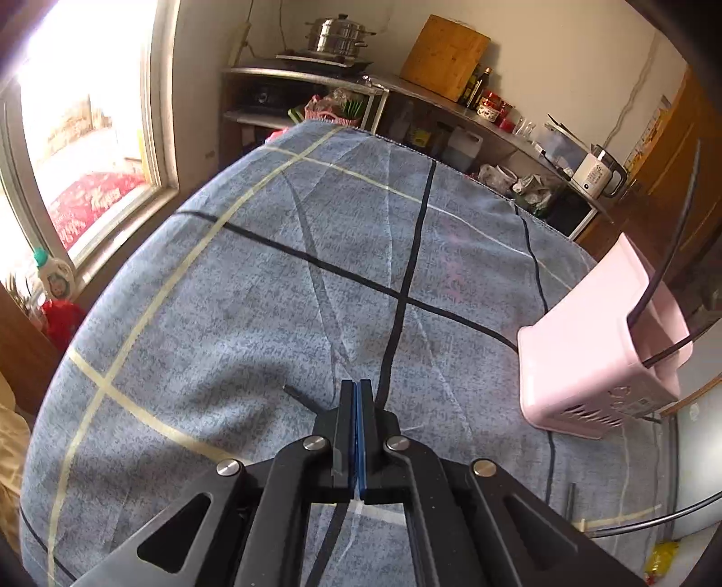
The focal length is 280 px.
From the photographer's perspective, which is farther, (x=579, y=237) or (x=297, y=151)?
(x=579, y=237)

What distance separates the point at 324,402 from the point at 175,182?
135.3 centimetres

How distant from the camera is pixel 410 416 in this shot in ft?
0.533

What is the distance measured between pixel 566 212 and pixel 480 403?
1.474m

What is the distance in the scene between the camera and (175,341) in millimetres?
148

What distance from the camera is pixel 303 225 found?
0.743 feet

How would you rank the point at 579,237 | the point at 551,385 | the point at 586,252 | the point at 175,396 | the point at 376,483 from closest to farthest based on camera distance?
the point at 376,483, the point at 175,396, the point at 551,385, the point at 586,252, the point at 579,237

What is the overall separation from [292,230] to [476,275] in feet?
0.579

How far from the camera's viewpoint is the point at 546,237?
36.8cm

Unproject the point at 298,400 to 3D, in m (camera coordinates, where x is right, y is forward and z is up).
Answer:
(-0.034, 0.152, -0.048)

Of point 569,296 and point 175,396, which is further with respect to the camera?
point 569,296

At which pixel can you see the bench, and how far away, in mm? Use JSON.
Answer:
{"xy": [226, 316], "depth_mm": 166}

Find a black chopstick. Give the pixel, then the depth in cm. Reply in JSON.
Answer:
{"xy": [300, 398], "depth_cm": 15.3}

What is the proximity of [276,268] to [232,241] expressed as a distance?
47mm

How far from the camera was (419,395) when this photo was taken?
172mm

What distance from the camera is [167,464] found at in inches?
4.33

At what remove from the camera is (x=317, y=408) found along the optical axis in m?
0.152

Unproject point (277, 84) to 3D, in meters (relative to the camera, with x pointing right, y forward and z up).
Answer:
(-0.363, 0.892, 1.055)

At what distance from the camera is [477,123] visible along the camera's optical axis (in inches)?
31.04
